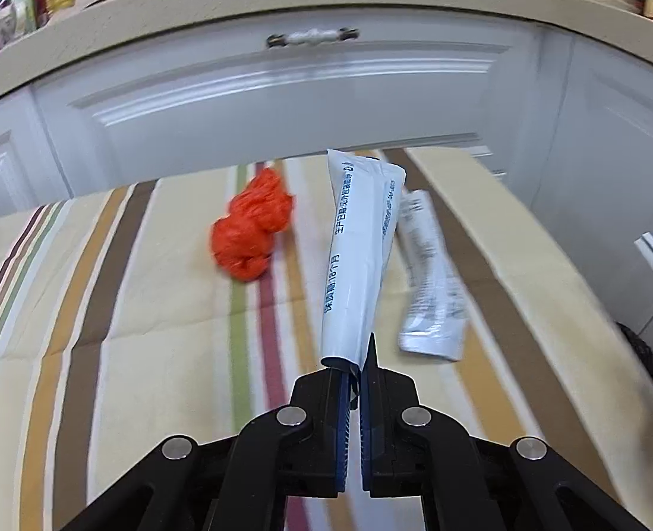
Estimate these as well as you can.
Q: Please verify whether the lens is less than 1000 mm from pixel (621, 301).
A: Yes
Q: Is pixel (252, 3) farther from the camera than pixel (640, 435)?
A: Yes
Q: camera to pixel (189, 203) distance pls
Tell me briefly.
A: Looks like 343 mm.
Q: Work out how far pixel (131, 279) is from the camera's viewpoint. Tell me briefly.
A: It's 270 mm away.
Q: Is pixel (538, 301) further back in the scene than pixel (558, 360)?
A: Yes
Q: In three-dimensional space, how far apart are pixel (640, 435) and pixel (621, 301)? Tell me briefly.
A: approx 449 mm
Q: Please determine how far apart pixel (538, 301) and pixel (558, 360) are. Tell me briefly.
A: It's about 50 mm.
